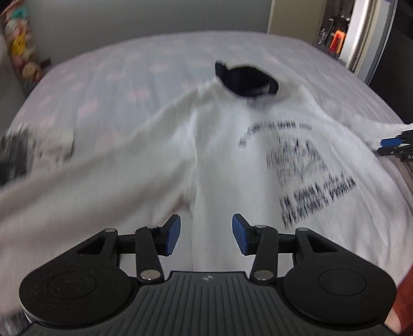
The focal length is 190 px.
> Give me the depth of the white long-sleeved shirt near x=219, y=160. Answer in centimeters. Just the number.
34.5
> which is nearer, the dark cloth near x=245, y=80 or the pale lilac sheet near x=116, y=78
dark cloth
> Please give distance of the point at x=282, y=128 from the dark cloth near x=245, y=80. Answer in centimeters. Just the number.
14.3
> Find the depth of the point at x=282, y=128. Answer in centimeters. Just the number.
40.1
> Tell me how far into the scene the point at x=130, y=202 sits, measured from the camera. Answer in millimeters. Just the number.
291
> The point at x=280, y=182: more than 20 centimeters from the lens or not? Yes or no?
yes
